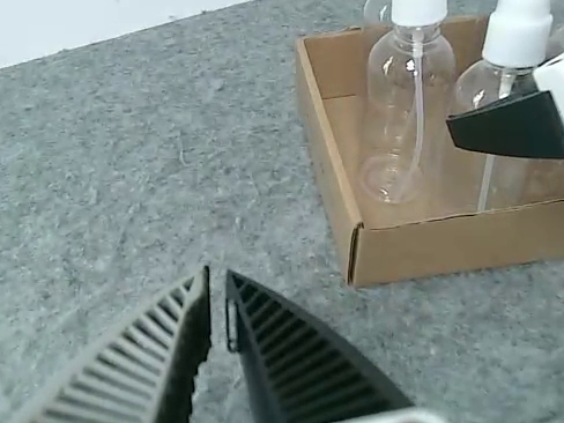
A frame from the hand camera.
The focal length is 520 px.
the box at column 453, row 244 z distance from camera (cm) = 25.0
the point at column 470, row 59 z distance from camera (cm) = 34.0
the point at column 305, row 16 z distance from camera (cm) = 43.2
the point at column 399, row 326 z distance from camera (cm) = 24.8
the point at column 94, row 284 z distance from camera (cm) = 28.0
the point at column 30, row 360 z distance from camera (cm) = 25.4
